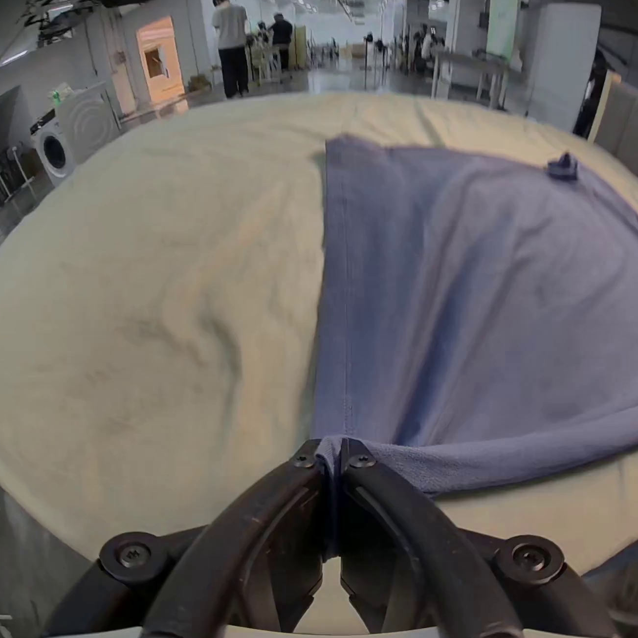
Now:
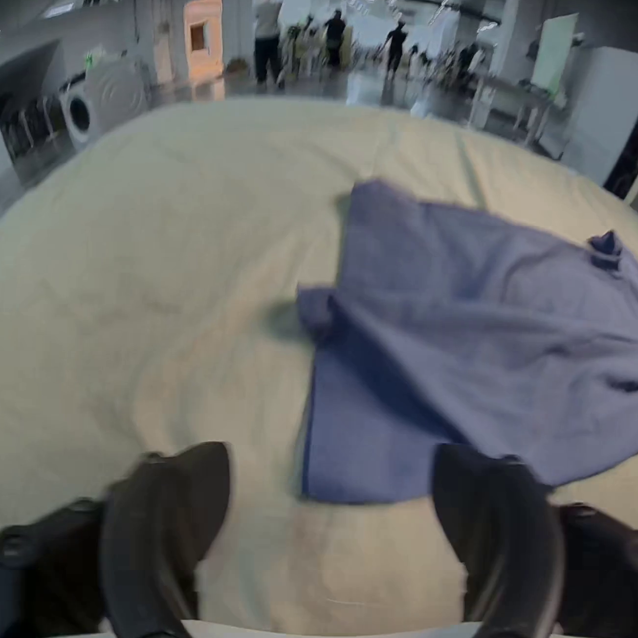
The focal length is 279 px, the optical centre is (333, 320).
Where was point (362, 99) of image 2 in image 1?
[324, 90]
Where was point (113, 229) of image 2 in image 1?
[122, 210]
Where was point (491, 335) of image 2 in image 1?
[460, 222]
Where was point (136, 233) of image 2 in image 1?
[145, 207]
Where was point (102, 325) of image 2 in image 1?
[126, 269]
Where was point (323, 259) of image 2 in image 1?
[310, 192]
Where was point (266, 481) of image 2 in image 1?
[287, 336]
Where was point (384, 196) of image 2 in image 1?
[353, 145]
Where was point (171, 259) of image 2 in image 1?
[181, 214]
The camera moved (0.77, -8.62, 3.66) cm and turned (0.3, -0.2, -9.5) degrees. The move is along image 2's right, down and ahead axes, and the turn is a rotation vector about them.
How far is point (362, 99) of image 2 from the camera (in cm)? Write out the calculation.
In image 1: (324, 90)
Lens distortion: too large to triangulate
Depth by eye ~ 282.8 cm
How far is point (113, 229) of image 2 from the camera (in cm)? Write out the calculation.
In image 1: (122, 210)
Lens distortion: too large to triangulate
Depth by eye ~ 26.4 cm
